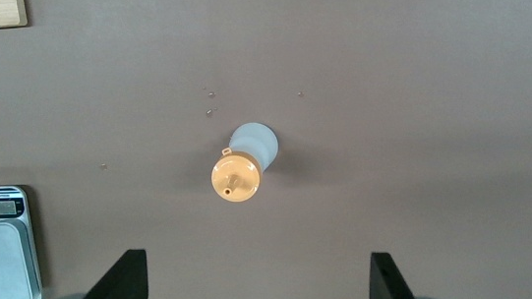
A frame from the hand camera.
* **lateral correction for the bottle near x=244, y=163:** Left.
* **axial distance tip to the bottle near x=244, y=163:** 9.8 inches.
